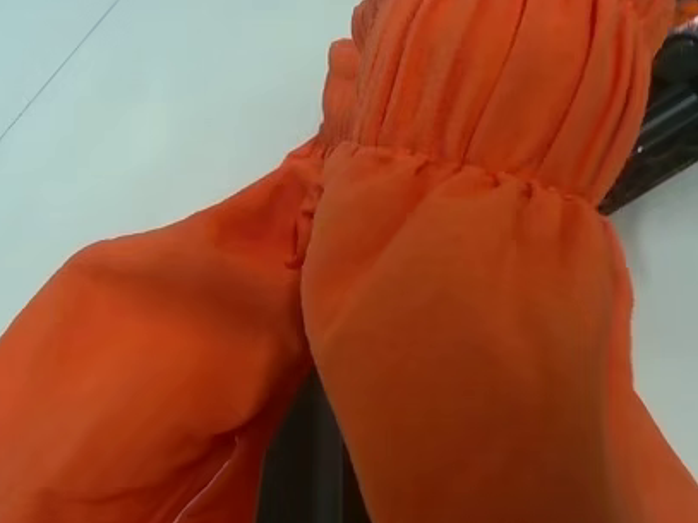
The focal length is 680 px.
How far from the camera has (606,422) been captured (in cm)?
7.1

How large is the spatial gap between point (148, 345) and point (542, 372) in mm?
50

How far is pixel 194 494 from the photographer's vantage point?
0.295 feet

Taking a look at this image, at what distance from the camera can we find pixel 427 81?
67 millimetres

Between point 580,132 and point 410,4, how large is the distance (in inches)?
0.88

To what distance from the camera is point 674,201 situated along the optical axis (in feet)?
0.953

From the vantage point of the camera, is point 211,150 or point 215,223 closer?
point 215,223

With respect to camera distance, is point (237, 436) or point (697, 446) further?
point (697, 446)

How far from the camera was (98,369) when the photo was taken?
0.090 m

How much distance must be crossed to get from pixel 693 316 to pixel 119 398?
9.27 inches

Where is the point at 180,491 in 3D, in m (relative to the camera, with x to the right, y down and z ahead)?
(-0.022, 0.030, 0.089)

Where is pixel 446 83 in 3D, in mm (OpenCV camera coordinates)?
(10, -18, 67)

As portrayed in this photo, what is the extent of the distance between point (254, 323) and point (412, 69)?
0.123 feet

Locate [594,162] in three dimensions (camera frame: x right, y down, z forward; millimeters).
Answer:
(25, -10, 68)

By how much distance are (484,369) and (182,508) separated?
47 mm

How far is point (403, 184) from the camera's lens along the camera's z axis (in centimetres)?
6.6

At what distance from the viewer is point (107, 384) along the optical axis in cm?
8.9

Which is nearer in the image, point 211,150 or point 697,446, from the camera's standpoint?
point 697,446

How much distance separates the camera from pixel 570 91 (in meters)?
0.066

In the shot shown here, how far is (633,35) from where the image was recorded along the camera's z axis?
0.224ft

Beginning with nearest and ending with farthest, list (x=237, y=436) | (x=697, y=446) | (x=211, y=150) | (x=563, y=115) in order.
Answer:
(x=563, y=115)
(x=237, y=436)
(x=697, y=446)
(x=211, y=150)

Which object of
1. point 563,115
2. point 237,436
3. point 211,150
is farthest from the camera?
point 211,150
